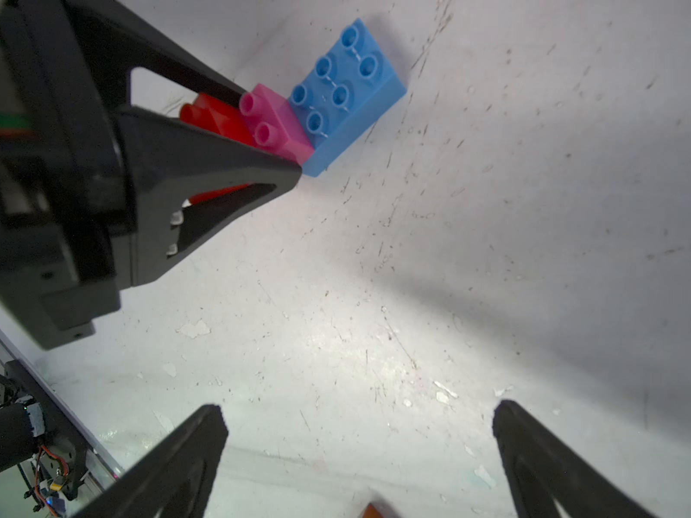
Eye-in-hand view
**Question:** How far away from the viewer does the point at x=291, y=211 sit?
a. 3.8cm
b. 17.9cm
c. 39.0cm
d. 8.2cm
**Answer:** b

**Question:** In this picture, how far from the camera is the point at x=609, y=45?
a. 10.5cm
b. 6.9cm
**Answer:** a

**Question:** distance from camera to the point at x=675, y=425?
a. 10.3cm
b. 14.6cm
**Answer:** a

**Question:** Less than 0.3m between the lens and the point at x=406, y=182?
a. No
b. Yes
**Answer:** b

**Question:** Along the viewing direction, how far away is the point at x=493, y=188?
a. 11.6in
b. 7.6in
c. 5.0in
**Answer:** c

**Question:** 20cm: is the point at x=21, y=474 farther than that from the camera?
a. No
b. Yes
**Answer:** b

